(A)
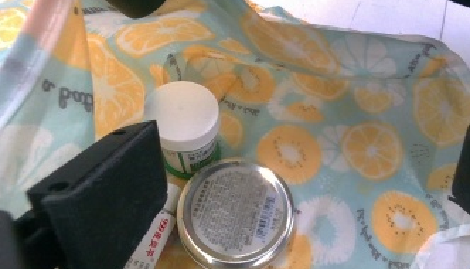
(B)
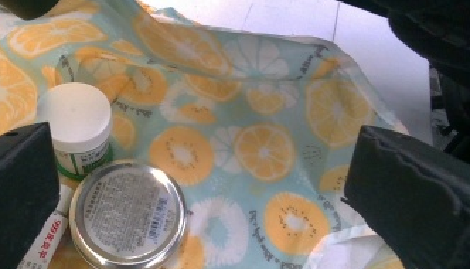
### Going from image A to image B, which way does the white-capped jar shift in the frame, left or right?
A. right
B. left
B.

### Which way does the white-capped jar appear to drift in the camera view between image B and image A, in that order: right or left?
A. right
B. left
A.

